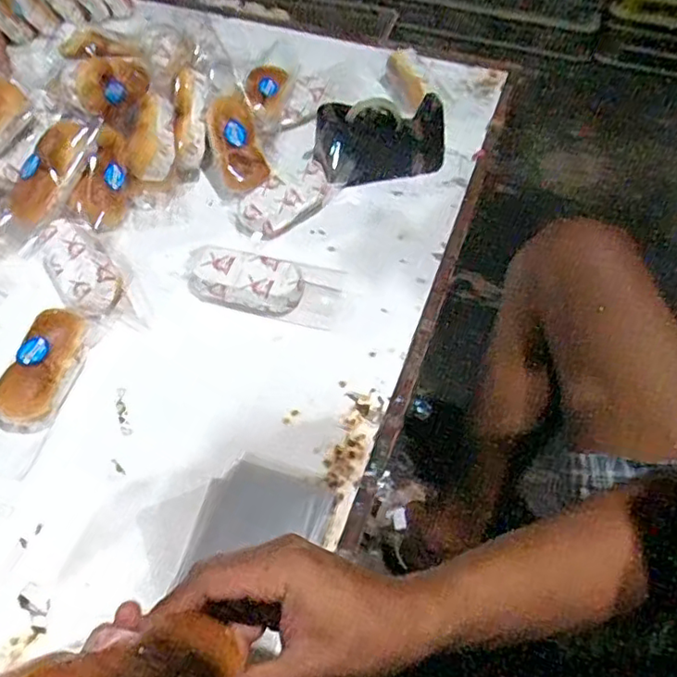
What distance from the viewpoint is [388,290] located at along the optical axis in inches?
32.11

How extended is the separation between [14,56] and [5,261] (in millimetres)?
580

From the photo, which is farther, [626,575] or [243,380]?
[243,380]

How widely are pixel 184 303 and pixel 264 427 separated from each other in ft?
0.69

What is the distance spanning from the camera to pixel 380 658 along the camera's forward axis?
0.33 m

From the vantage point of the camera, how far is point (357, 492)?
647mm

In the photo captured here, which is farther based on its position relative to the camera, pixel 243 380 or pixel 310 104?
pixel 310 104

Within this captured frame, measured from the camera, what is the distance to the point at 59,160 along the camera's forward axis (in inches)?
31.63

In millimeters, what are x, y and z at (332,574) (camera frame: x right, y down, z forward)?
(-3, 128, 336)

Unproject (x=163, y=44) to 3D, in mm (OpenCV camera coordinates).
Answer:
(-293, -491, 991)

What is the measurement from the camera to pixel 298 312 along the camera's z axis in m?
0.77

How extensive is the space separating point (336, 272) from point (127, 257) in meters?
0.29

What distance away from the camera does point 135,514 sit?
627mm

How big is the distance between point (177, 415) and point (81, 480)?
11.7 centimetres

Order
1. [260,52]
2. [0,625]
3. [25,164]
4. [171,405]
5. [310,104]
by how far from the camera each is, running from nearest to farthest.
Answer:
[0,625], [171,405], [25,164], [310,104], [260,52]

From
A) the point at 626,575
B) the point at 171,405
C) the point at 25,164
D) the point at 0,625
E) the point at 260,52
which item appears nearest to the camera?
the point at 626,575

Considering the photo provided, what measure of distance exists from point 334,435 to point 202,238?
0.35 metres

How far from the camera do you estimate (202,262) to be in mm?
759

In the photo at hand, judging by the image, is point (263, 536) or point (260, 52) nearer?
point (263, 536)

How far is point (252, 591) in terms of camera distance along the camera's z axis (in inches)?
12.78

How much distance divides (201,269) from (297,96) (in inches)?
16.99

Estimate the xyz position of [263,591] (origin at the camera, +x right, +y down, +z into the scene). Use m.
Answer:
(-0.040, 0.132, 0.325)

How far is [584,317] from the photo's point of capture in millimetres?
598
